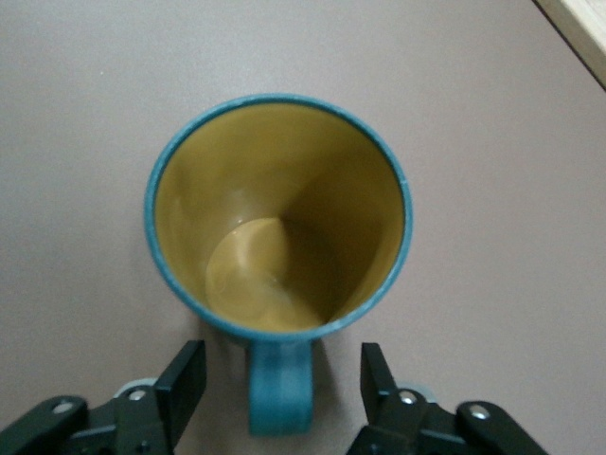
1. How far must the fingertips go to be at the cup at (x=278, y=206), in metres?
0.082 m, roughly.
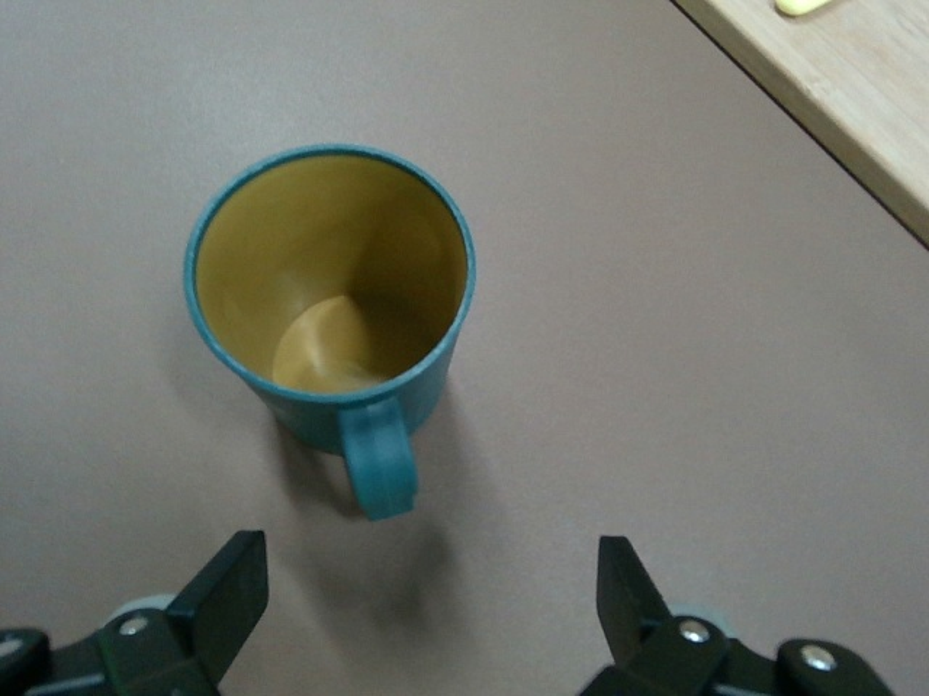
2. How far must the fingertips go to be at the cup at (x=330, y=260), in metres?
0.127 m, roughly.
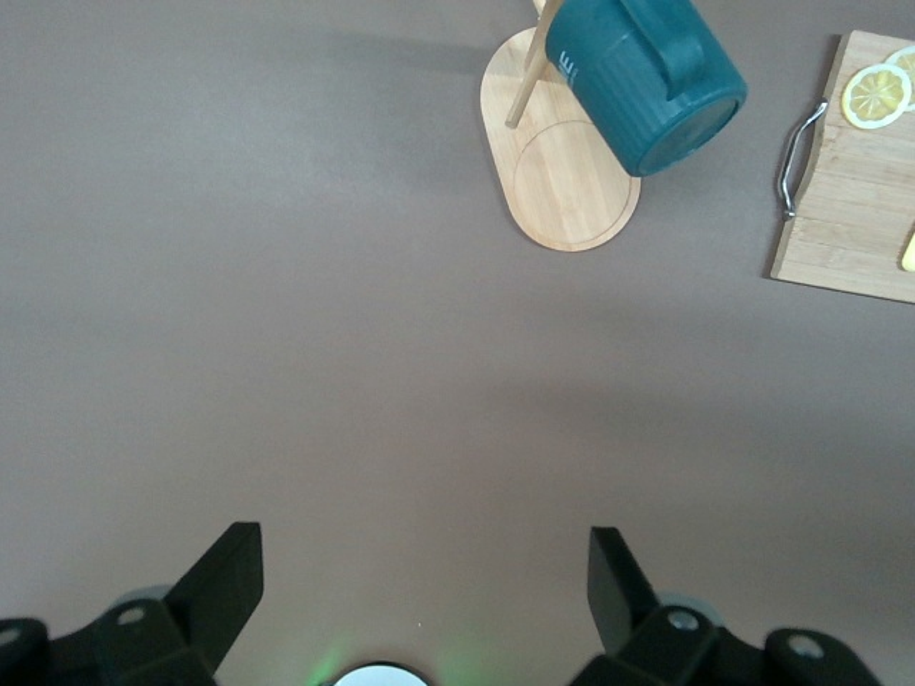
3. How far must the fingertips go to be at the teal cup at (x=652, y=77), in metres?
0.270 m, roughly.
